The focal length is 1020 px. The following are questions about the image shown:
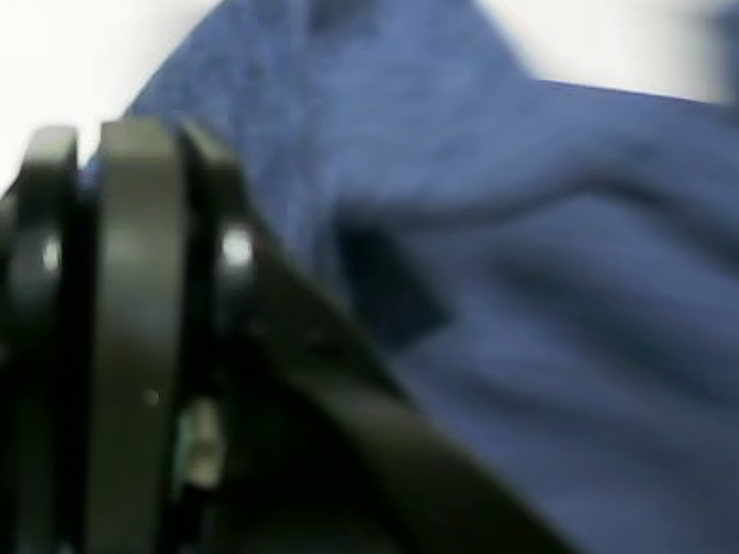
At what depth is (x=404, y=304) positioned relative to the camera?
252 millimetres

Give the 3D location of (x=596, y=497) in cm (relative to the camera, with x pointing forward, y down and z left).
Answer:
(25.3, 5.0, -4.9)

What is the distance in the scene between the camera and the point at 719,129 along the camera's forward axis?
330mm

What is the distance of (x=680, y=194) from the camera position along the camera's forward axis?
0.977ft

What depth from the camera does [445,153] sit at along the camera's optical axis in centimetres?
27.1

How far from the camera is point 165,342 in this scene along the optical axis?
0.090 meters

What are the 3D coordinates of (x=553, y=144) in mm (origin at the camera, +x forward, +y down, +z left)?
(287, -35, -46)

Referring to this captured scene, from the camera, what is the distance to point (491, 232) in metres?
0.265

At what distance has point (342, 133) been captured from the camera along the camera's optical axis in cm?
26.3

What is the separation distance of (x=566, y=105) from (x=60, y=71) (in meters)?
0.141

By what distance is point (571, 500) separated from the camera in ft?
0.817

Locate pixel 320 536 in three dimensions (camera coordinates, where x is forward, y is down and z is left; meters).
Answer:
(0.082, 0.020, 0.004)

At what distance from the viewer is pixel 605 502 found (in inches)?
9.97
